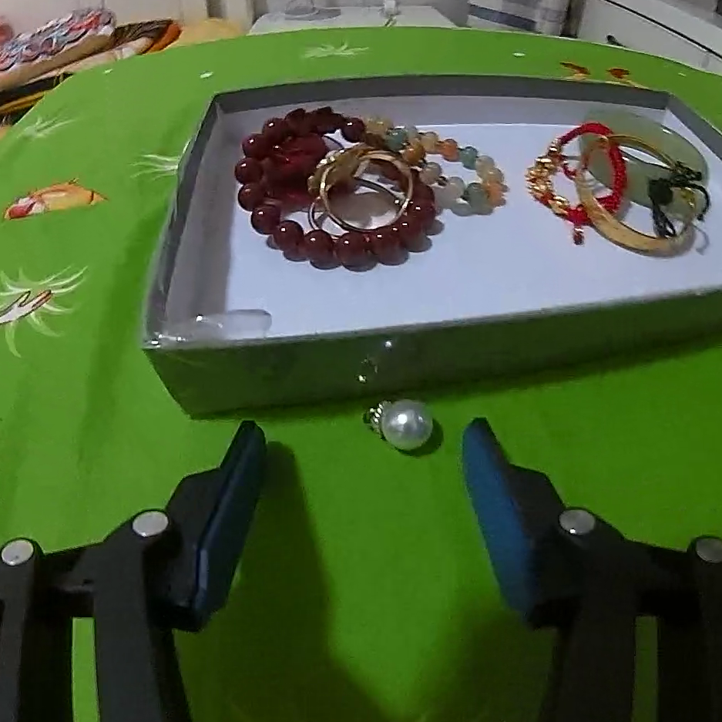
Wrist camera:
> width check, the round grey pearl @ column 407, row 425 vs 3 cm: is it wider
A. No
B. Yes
A
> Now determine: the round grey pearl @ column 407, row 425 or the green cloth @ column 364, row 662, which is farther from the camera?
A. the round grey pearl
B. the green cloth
A
